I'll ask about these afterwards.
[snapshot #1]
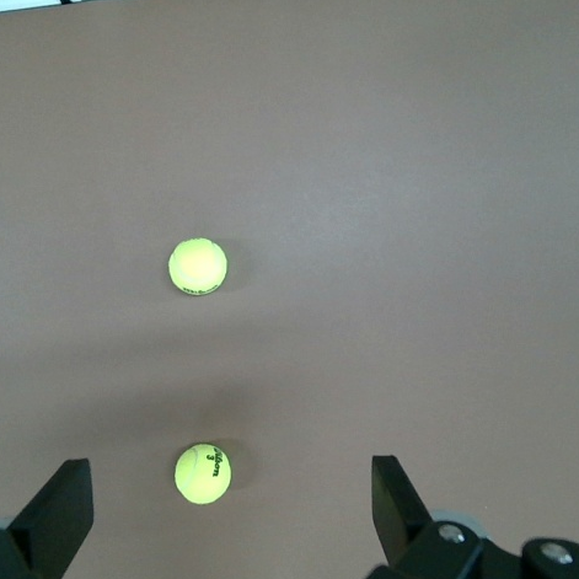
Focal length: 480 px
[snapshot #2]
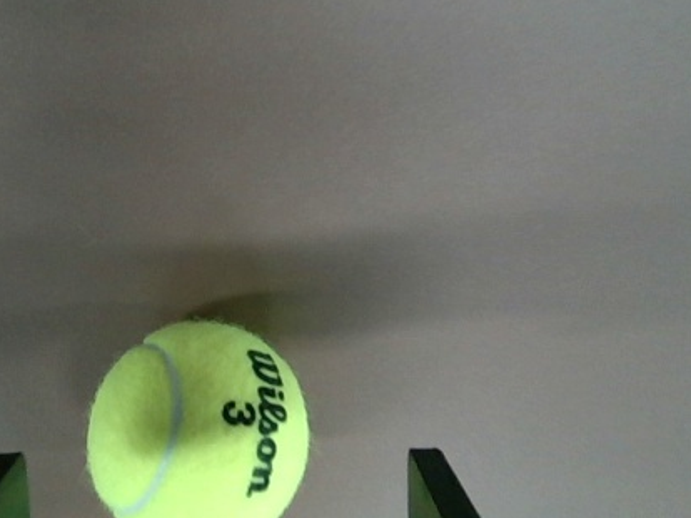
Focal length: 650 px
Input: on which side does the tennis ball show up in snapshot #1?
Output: left
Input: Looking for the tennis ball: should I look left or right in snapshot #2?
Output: left
